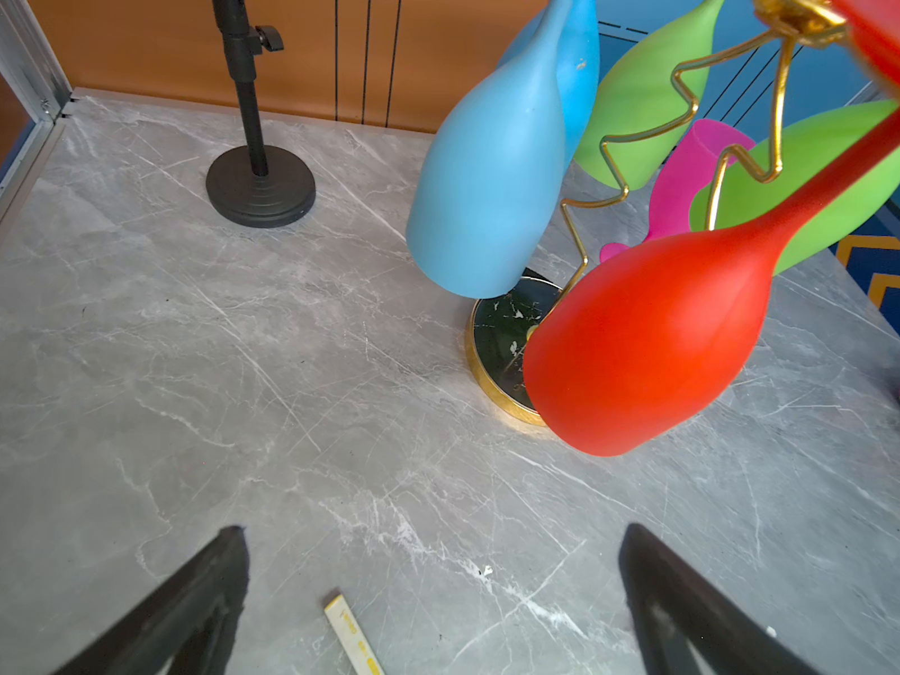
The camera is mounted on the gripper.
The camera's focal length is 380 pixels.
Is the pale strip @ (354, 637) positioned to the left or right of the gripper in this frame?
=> Hmm, left.
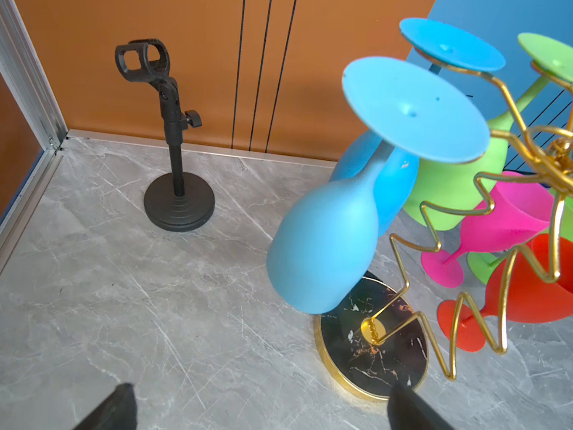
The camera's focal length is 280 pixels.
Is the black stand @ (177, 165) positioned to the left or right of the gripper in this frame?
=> Hmm, left.
